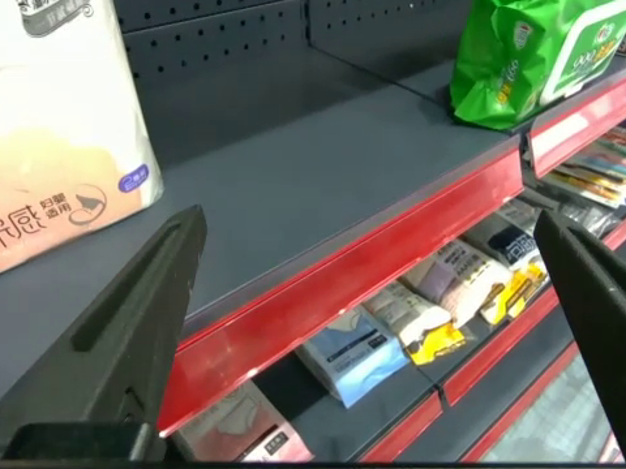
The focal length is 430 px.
**Question:** What's the camera's distance to the top shelf at (314, 155)? (in inches)
**Answer:** 13.5 inches

**Question:** What's the camera depth reading for the toilet paper pack at (14, 143)? (in inches)
**Answer:** 9.5 inches

**Question:** Please report the distance between the lens and pixel (526, 395). (in inches)
**Answer:** 39.5 inches

